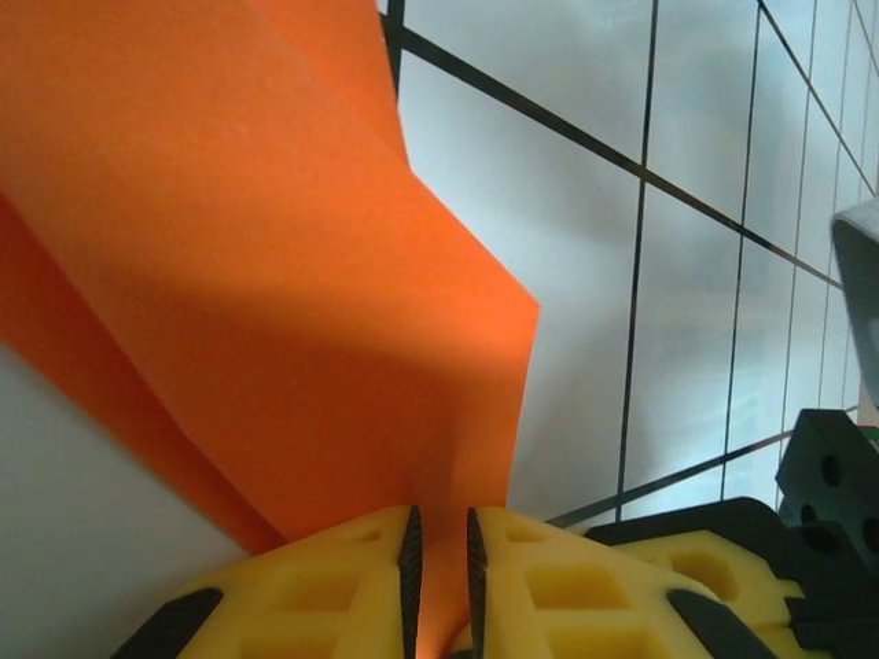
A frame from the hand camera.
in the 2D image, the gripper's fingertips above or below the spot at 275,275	below
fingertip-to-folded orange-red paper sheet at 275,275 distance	2 inches
